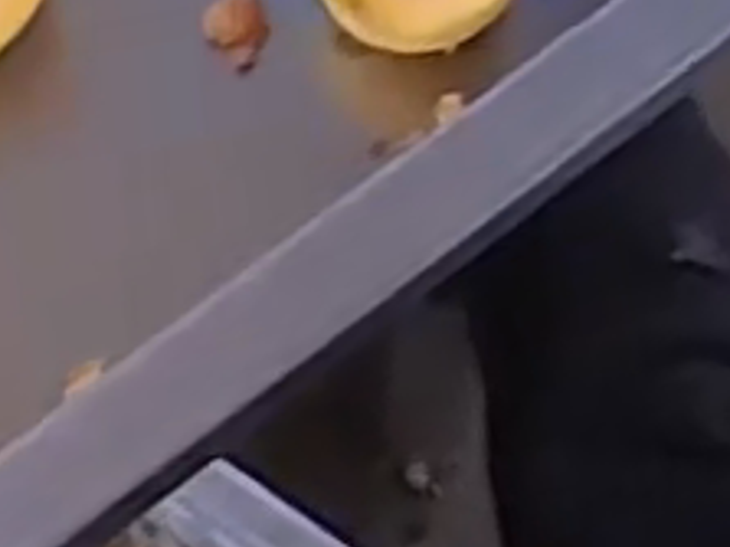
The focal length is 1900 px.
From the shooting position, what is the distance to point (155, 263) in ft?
1.82

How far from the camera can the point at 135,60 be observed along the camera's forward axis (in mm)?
551

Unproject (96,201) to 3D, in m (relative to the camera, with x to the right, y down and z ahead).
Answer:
(-0.078, -0.021, 0.553)

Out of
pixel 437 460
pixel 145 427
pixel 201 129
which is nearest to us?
pixel 145 427

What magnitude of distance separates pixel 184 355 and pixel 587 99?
0.12m

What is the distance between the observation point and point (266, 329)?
44.1cm

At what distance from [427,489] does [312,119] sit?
38.4 centimetres

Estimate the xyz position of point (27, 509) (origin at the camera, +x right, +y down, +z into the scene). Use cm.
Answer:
(-7.5, 5.3, 43.0)

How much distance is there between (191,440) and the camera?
0.43 metres

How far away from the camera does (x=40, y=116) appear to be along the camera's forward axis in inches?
21.50

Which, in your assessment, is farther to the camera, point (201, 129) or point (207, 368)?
point (201, 129)

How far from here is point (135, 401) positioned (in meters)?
0.44

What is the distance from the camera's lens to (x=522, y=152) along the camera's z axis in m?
0.45

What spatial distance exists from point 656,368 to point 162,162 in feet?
0.66

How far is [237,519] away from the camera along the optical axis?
62.0cm

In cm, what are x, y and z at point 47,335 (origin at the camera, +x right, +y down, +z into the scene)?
(-9.2, 1.8, 55.3)

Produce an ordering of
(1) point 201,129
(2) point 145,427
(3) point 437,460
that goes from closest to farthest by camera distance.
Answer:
(2) point 145,427, (1) point 201,129, (3) point 437,460

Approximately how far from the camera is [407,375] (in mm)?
892

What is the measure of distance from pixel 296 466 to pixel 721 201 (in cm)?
27.9

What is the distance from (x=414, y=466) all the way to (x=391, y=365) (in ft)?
0.16

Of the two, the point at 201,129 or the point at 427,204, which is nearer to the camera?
the point at 427,204

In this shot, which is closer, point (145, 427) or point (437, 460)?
point (145, 427)

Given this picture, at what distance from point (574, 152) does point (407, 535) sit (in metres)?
0.48
